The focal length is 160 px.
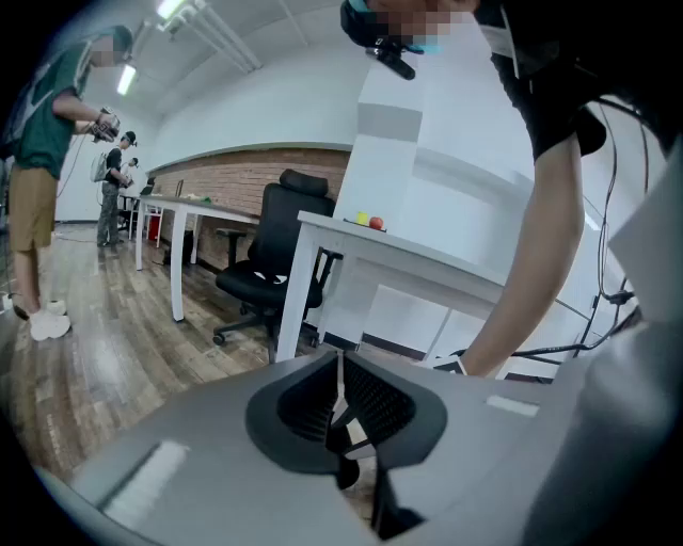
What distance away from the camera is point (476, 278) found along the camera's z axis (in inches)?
13.76

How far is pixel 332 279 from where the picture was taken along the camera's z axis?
3.324 feet

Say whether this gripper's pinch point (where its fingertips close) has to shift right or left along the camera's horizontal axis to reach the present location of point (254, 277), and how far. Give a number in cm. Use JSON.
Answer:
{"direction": "left", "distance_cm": 43.1}

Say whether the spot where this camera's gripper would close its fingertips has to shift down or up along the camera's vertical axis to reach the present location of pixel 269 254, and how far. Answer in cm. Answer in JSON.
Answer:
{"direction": "up", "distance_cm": 17.2}

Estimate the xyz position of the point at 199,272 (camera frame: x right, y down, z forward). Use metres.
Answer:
(-1.661, 0.004, 1.536)

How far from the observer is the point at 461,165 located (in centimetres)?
84.1

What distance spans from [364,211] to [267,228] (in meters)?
0.649

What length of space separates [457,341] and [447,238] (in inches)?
31.81

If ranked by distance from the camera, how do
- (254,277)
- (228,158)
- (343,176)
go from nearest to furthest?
(254,277)
(343,176)
(228,158)

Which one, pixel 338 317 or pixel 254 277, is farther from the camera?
pixel 338 317

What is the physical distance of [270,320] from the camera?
2.864ft

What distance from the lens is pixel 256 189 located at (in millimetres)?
1375

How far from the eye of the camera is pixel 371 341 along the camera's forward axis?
47.75 inches

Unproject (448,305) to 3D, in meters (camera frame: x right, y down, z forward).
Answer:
(0.326, 0.101, 0.431)

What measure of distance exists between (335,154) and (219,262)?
1656mm

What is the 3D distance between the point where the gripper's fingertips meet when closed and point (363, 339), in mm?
1232

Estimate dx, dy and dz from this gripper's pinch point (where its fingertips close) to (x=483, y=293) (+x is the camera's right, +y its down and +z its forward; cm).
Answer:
(38.2, 0.6, 24.3)

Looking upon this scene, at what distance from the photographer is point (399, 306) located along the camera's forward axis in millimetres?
1133

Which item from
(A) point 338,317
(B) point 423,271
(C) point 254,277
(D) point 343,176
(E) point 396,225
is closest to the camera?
(B) point 423,271

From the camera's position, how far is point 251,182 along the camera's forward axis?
1.383m

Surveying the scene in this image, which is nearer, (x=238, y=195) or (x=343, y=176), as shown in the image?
(x=343, y=176)

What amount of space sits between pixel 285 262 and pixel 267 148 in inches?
47.25

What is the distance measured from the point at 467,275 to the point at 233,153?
92.64 inches

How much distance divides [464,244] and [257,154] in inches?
80.66

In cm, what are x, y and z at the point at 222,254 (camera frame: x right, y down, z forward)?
(-132.2, -19.9, 156.6)

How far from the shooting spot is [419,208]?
3.426 ft

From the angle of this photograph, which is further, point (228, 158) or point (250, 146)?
point (228, 158)
